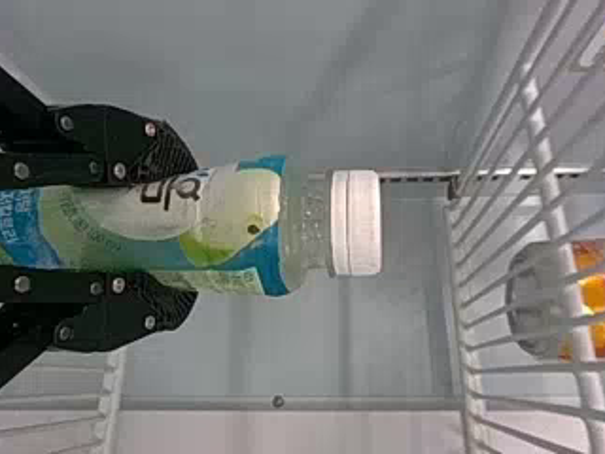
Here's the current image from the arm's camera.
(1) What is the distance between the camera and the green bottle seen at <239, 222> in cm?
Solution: 14.3
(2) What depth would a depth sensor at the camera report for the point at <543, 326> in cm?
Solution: 19.1
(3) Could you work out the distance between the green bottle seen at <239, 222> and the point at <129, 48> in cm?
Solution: 14.8
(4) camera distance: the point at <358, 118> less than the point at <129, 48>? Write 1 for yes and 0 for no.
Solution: 0
